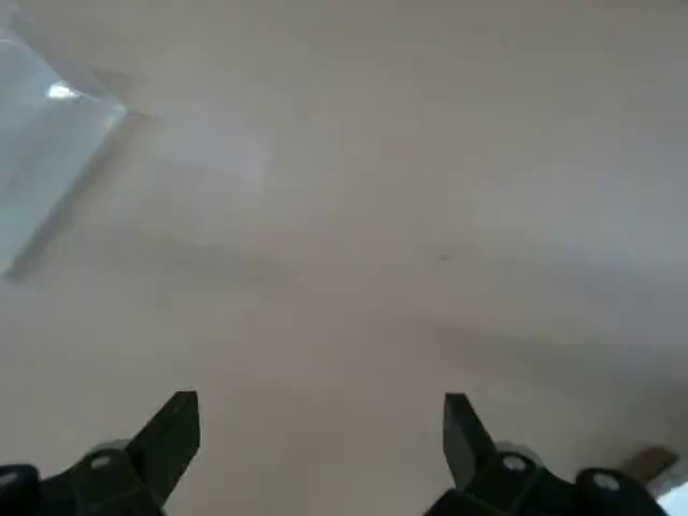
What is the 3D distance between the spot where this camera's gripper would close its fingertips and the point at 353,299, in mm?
269

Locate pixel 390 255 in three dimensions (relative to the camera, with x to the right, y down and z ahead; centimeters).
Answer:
(4.4, -0.9, 41.4)

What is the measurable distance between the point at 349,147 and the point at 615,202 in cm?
25.5

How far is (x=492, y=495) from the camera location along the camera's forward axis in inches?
3.31

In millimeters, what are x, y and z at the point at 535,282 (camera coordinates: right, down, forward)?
(185, 18, 405)

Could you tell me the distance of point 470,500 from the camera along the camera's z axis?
0.077 metres

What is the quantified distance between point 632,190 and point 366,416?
1.119 feet

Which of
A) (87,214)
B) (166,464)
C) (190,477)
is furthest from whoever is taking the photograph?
(190,477)

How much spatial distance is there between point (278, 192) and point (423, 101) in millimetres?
162

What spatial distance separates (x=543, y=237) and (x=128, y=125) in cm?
42.2

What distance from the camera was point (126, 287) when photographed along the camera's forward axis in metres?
0.444

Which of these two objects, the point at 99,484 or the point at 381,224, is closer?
the point at 99,484

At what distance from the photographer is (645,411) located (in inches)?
16.36

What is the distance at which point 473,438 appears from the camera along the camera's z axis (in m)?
0.109

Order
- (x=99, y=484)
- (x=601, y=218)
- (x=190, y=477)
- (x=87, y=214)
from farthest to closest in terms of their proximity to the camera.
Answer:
(x=190, y=477), (x=87, y=214), (x=601, y=218), (x=99, y=484)

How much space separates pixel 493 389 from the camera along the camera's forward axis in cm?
42.5

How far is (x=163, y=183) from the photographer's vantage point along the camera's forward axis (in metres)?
0.422

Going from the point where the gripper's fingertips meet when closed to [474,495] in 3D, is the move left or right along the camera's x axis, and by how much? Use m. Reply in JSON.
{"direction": "right", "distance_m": 0.034}

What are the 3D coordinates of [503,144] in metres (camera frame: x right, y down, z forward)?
(0.147, -0.112, 0.388)

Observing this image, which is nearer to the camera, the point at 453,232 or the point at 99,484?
the point at 99,484

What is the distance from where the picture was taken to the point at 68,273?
1.467 feet

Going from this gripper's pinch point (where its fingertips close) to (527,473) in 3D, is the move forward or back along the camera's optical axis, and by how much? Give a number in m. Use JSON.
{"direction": "back", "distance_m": 0.064}

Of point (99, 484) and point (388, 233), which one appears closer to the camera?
point (99, 484)

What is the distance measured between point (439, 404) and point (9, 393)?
1.595 ft

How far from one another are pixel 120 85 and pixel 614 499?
1.574ft

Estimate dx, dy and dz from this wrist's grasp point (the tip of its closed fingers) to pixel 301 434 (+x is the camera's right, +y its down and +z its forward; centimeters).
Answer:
(-4.0, 13.5, 29.5)

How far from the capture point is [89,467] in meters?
0.094
